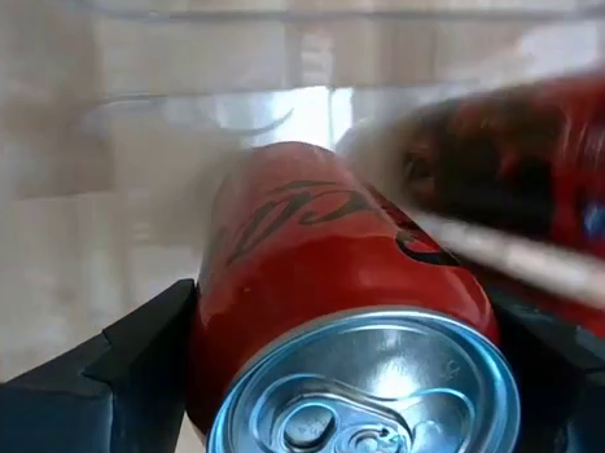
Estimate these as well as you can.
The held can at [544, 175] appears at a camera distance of 14.2 cm.
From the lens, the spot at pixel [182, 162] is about 20.1 cm away.
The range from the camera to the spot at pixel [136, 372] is 6.7 cm.
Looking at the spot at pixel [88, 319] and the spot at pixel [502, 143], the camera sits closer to the spot at pixel [502, 143].
